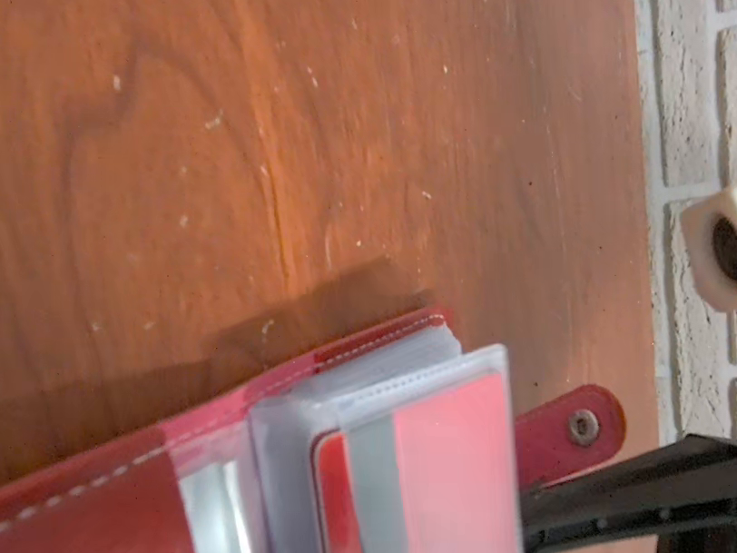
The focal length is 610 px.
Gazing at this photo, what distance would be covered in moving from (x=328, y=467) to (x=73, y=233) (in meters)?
0.05

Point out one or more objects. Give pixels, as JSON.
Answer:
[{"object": "red credit card", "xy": [457, 505]}]

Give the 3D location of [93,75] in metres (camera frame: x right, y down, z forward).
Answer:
(-0.038, -0.026, 0.094)

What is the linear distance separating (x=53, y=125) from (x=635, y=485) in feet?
0.48

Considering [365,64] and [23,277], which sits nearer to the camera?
[23,277]

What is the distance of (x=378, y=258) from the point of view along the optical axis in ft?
0.49

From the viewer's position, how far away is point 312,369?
120 mm

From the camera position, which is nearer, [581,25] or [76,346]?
[76,346]

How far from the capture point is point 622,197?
0.41 metres

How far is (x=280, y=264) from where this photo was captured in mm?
122

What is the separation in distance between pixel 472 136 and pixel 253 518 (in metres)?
0.14

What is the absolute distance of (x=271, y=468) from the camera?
0.327ft

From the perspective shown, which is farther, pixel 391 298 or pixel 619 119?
pixel 619 119

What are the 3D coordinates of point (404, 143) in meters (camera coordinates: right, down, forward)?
(0.010, -0.032, 0.166)

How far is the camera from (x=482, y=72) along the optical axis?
21.5 centimetres

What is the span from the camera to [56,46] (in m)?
0.09

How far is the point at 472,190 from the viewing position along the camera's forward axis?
20.1cm
